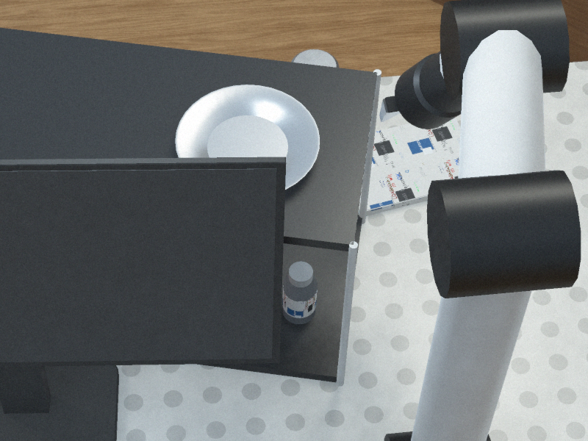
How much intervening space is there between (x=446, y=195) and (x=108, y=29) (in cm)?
216.3

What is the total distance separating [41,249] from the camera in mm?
1590

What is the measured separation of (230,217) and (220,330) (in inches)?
8.54

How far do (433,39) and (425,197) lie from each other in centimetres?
132.9

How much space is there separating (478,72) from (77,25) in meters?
1.995

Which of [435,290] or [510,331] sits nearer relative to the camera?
[510,331]

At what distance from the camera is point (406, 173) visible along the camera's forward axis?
2118mm

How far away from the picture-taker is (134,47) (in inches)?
72.87

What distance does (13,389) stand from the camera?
1.845 m

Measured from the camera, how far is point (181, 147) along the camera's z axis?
1.745 meters

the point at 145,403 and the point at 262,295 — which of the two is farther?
the point at 145,403

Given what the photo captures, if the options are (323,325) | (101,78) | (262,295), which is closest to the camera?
(262,295)

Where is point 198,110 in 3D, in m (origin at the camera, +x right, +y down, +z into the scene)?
(-0.110, -0.126, 1.778)

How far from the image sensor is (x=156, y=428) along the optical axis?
1.896 metres

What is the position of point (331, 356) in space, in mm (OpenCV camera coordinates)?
(47, 171, 1945)

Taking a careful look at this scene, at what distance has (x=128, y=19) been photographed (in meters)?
3.384

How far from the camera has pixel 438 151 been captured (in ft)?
7.024
